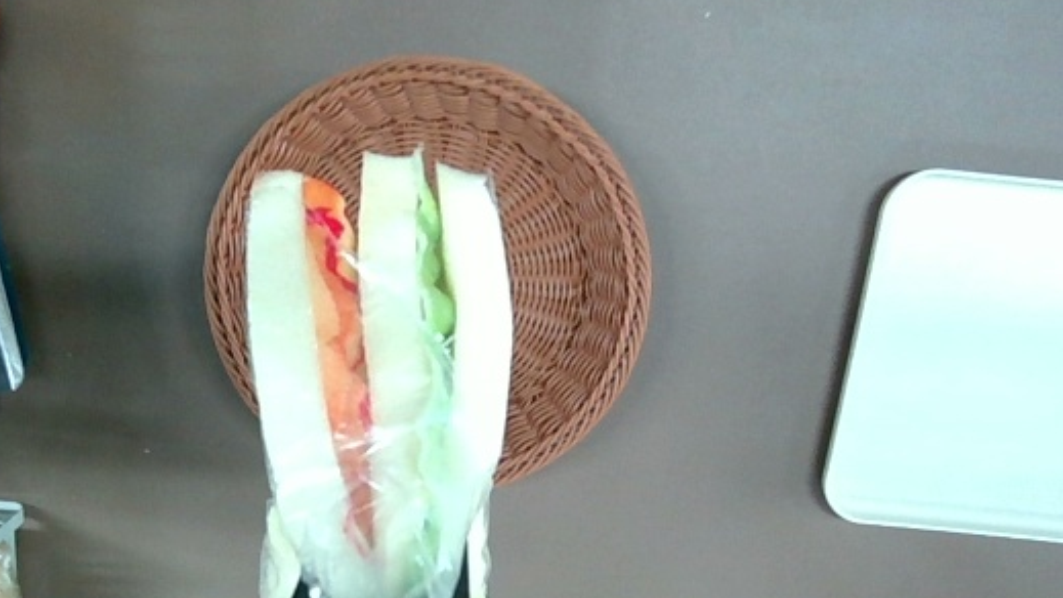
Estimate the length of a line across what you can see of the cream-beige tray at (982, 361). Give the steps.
Real size ≈ 26.9 cm
Edges: (960, 534), (994, 175)
Size in pixels = √((994 - 960)² + (534 - 175)²) = 361 px
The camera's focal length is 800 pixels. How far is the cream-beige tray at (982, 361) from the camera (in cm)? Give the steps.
Distance from the camera = focal length × real size / size in pixels = 800 × 26.9 / 361 = 59.6 cm
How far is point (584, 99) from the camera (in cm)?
54.1
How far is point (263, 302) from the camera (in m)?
0.15
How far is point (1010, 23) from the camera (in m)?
0.52
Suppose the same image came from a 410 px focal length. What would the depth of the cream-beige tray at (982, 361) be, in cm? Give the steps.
Distance from the camera = focal length × real size / size in pixels = 410 × 26.9 / 361 = 30.6 cm
